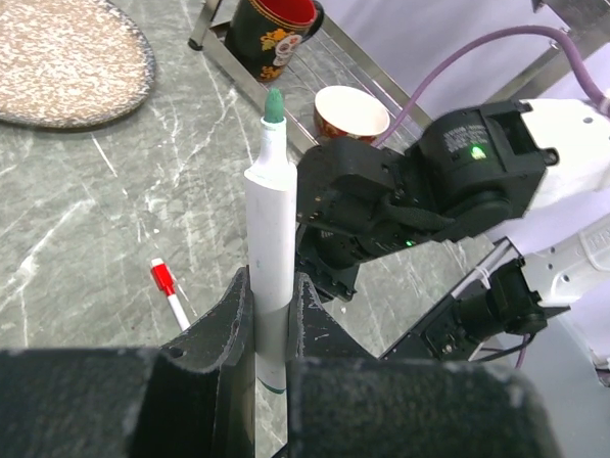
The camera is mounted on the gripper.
Operator: Guess how far point <71, 189> is from the lens. No need to be exact.
Robot: 40 cm
Operator: What's the camera depth reading for point <571, 35>? No need to be exact.
Robot: 38 cm
Operator: Find the distance between point <71, 189> and point <403, 3>. No need to be exact.
Robot: 72 cm
Operator: Checking: how far is point <112, 117> from my camera right now? No need to be exact.
Robot: 45 cm
